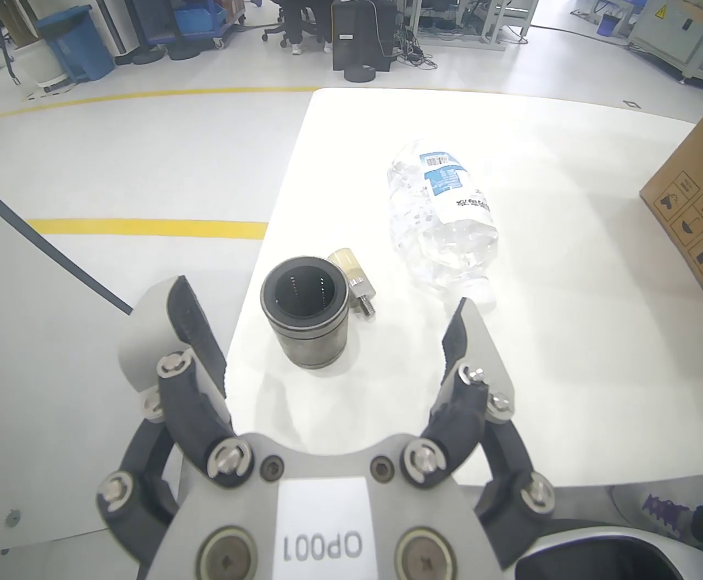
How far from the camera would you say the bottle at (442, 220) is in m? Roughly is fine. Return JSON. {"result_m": 0.21}
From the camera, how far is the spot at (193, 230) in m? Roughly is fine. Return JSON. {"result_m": 1.14}
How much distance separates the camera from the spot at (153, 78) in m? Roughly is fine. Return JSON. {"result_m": 2.22}
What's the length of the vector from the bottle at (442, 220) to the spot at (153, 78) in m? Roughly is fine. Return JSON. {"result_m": 3.21}
